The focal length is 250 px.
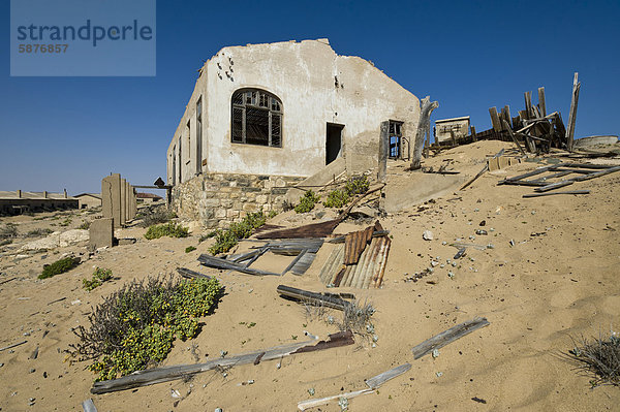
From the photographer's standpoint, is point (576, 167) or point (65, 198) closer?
point (576, 167)

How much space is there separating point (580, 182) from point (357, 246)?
5146mm

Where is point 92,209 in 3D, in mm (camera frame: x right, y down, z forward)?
(-22991, 328, 26844)

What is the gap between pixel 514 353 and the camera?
2.33 meters

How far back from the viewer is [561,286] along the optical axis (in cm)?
304

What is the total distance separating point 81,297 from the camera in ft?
16.2

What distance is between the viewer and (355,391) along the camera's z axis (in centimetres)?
228

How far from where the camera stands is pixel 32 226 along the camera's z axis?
15531 mm

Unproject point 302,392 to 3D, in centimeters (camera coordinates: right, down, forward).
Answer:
(-7, 175, 238)

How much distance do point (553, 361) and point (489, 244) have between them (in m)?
2.70

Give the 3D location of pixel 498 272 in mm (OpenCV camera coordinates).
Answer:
(2757, 967, 3713)

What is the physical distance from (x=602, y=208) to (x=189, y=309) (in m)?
6.94

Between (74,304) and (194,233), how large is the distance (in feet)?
16.2

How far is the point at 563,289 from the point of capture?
9.75ft

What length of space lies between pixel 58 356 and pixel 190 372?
81.5 inches

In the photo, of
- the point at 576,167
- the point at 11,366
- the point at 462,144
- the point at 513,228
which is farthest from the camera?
the point at 462,144

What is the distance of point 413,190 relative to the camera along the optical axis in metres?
7.33

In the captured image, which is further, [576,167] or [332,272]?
[576,167]

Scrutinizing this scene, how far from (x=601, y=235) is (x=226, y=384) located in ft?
17.9

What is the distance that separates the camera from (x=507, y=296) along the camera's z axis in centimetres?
315

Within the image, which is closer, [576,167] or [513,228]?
[513,228]

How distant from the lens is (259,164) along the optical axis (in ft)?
32.5

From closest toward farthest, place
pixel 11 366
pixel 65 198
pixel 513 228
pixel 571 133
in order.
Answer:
pixel 11 366 → pixel 513 228 → pixel 571 133 → pixel 65 198
